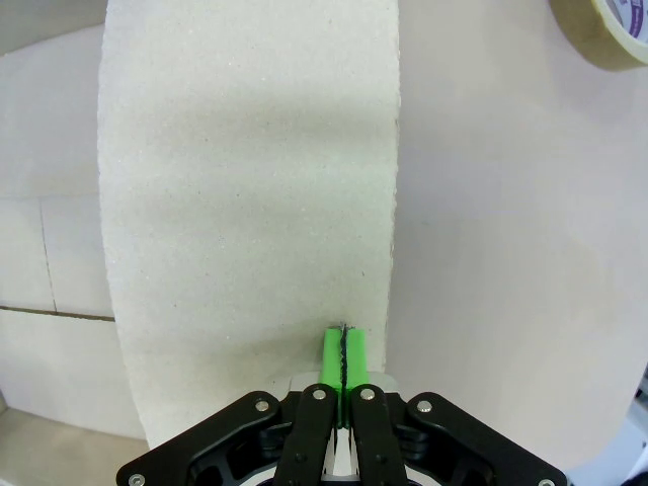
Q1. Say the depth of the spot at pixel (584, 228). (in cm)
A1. 24.8

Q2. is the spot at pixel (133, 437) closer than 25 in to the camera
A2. Yes.

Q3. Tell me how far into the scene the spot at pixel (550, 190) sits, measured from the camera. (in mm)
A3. 239

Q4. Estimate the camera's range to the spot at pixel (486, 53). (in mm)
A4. 213

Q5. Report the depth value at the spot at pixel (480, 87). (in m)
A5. 0.219

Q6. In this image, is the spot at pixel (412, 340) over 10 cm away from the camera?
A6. Yes.

